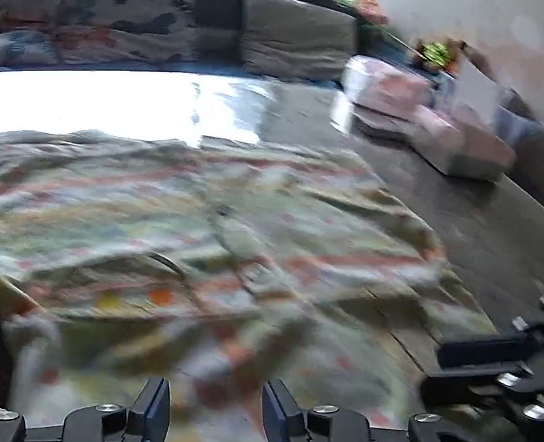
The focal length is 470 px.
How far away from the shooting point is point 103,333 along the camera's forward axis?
7.71 inches

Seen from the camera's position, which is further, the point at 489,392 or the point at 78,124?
the point at 78,124

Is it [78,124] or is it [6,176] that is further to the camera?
[78,124]

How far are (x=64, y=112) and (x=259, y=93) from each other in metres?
0.264

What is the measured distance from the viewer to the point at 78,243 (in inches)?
10.20

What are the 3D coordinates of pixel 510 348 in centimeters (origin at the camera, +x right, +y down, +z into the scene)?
(12.5, 6.1, 21.2)

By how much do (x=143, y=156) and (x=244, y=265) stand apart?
146 mm

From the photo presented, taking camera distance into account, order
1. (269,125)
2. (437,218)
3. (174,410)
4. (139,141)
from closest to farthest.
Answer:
(174,410)
(139,141)
(437,218)
(269,125)

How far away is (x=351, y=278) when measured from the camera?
0.296 m

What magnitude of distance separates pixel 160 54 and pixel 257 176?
157.7cm

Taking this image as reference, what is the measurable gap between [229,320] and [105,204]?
13.6 cm

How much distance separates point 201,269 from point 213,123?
9.23 inches

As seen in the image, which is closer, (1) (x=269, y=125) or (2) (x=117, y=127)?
(2) (x=117, y=127)

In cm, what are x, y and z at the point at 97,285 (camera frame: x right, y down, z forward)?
(-9.2, 3.4, 23.3)

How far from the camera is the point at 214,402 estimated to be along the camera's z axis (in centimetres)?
18.4

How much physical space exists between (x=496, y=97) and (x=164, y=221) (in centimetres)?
51.1

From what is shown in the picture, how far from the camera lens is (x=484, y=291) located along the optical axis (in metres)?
0.347

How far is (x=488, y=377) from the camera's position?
189 millimetres

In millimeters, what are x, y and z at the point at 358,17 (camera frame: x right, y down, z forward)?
(477, -1084, 2296)

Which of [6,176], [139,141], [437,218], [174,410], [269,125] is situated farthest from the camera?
[269,125]

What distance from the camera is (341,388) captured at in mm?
200

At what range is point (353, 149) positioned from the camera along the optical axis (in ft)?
1.699

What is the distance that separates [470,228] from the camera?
17.36 inches
